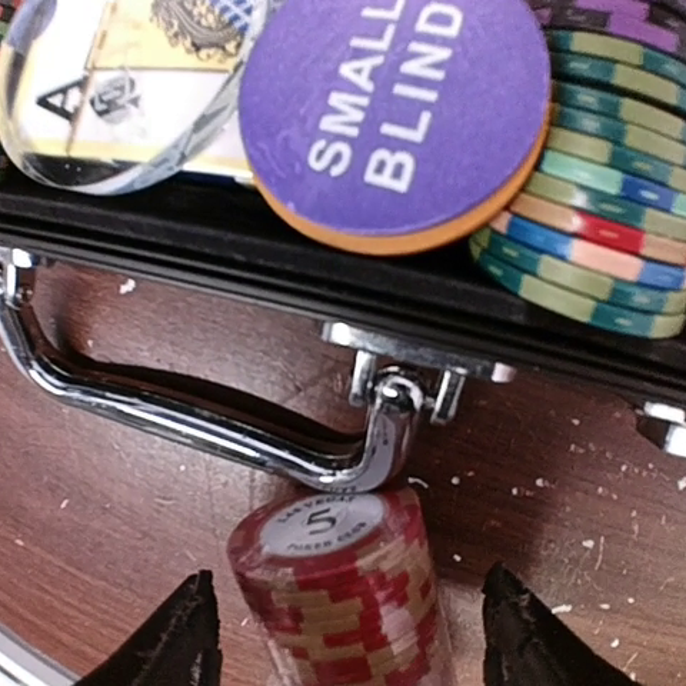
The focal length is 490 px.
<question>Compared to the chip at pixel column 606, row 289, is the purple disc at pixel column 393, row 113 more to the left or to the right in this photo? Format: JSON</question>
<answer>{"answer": "left"}</answer>
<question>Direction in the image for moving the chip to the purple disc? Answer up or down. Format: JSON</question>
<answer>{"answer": "up"}</answer>
